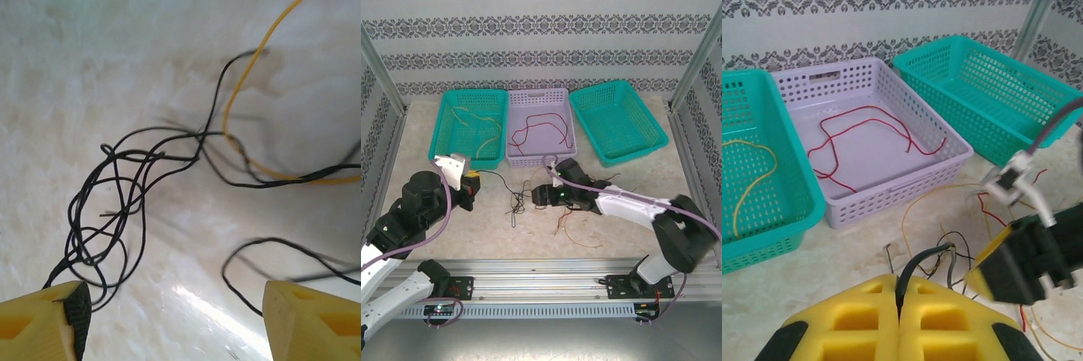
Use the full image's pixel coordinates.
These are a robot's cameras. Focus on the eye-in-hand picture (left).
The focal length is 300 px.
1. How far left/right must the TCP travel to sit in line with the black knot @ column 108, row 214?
left 4.9 cm
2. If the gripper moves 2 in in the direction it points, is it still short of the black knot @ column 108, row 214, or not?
yep
